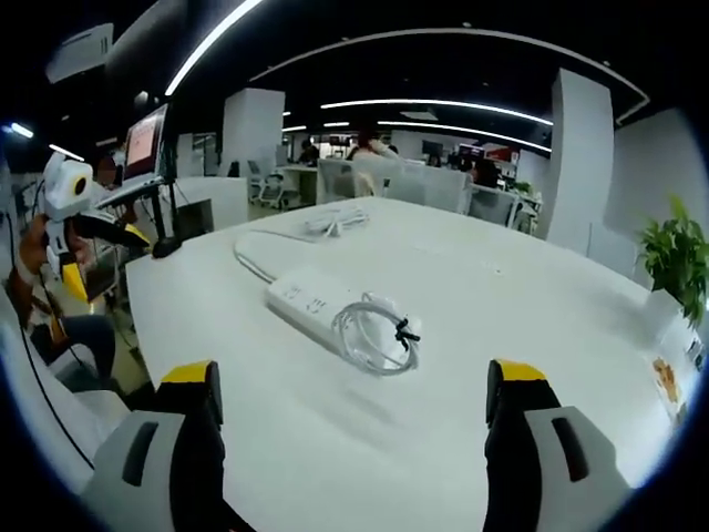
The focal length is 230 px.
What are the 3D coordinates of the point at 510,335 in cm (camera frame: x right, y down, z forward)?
(23.0, 10.3, 27.8)

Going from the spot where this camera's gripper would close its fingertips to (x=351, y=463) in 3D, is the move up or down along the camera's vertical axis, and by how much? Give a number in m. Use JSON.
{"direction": "down", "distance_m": 0.102}

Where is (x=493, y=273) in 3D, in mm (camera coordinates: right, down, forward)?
(316, 18, 463)

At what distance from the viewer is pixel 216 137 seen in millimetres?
3884

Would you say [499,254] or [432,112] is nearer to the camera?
[499,254]

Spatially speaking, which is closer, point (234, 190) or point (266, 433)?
point (266, 433)

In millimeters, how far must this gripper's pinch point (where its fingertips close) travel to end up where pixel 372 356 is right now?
102

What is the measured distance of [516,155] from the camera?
146.57 inches

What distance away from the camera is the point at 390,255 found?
1.686ft

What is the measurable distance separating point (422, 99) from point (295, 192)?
3.090 metres

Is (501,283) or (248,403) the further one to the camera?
(501,283)

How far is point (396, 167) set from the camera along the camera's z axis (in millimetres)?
1316

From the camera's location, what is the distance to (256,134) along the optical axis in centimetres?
357.2

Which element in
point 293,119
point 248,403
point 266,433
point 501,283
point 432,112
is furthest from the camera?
point 293,119

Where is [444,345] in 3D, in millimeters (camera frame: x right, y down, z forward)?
(114, 100, 267)

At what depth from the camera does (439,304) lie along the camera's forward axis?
0.349 meters

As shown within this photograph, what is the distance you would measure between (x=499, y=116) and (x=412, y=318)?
17.749 ft

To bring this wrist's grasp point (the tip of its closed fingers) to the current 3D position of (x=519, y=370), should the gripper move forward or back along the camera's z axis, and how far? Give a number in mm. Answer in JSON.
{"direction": "back", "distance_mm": 49}

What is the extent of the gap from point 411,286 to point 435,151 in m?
4.959

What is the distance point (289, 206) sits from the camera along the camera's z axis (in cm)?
323.4

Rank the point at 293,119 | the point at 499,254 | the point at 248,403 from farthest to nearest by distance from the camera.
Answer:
the point at 293,119
the point at 499,254
the point at 248,403

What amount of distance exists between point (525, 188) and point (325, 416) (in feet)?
17.764

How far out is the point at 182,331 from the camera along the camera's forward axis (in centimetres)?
24.4

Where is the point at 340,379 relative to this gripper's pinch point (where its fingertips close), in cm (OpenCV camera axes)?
(-2.5, 6.1, 9.0)

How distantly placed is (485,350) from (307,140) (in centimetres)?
540.8

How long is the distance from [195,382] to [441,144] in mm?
5435

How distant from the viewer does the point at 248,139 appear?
348.6cm
